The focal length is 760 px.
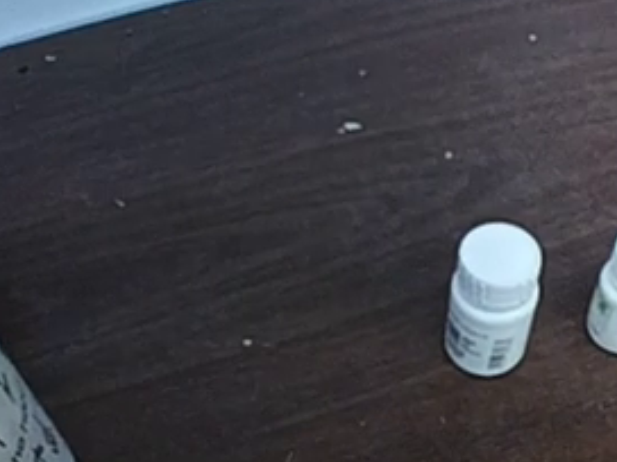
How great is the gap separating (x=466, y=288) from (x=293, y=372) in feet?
0.27

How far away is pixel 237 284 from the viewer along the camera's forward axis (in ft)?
1.11

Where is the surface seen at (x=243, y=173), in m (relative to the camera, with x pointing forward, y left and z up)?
(0.385, 0.033, 0.029)

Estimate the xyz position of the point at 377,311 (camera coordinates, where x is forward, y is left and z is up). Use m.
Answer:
(0.321, -0.029, -0.034)

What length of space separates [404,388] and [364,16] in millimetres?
269

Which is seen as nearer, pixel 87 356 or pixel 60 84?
pixel 87 356

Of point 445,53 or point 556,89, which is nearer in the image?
point 556,89

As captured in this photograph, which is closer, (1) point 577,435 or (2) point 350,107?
(1) point 577,435

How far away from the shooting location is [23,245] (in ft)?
1.19

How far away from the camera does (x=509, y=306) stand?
0.855ft

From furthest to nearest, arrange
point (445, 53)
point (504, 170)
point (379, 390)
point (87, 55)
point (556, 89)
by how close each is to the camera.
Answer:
point (87, 55) > point (445, 53) > point (556, 89) > point (504, 170) > point (379, 390)

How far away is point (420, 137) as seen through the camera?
393 mm

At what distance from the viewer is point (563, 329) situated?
306 millimetres

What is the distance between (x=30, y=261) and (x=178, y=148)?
100 mm

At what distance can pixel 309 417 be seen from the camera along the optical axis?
0.29 meters

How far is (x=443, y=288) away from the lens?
12.83 inches

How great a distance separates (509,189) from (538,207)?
0.059 feet

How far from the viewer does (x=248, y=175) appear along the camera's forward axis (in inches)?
15.10

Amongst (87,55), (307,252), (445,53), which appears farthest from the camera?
(87,55)

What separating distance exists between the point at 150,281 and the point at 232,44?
0.19 meters

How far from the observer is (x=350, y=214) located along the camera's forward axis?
1.180 ft

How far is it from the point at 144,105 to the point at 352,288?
7.12 inches

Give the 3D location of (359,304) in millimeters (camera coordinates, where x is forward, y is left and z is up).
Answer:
(324, -22, -31)
